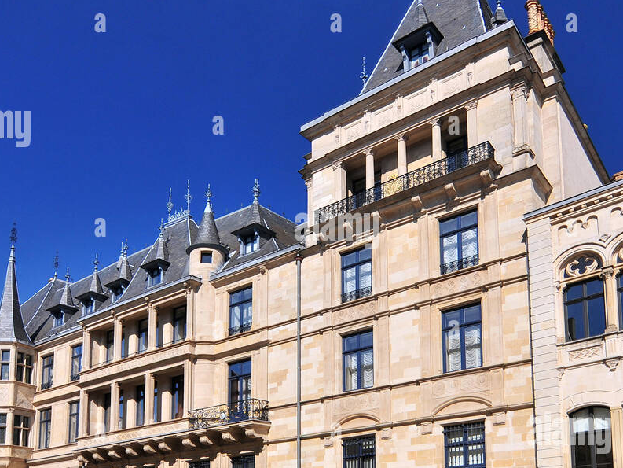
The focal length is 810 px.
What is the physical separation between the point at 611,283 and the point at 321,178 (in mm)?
15093

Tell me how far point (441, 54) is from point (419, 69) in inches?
42.2

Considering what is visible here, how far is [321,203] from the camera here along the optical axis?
119ft

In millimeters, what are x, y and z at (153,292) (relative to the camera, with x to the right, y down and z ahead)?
(-8086, 3028, 41784)

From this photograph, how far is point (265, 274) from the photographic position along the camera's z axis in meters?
37.8

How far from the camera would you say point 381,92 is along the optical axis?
3496cm

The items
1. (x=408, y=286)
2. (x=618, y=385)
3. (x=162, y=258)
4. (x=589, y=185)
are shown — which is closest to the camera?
(x=618, y=385)

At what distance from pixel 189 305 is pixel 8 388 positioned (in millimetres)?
17941

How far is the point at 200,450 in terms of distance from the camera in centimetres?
3741

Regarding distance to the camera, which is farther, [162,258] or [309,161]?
[162,258]

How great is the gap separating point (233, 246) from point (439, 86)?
14608 mm

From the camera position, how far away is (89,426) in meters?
44.7

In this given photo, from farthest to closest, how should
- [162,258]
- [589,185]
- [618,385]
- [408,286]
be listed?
[162,258] → [589,185] → [408,286] → [618,385]

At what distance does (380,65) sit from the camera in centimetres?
3844

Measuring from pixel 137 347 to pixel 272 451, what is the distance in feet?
40.7

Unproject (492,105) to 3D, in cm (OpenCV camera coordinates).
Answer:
(696, -496, 3126)

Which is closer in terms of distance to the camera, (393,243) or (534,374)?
(534,374)

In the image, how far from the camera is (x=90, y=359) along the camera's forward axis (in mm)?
45927

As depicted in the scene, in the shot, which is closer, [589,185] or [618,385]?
[618,385]

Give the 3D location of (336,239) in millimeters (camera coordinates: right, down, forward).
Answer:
(1085, 239, 34844)

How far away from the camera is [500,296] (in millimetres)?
28395

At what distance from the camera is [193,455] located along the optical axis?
37.8 meters

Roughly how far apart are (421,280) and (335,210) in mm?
6000
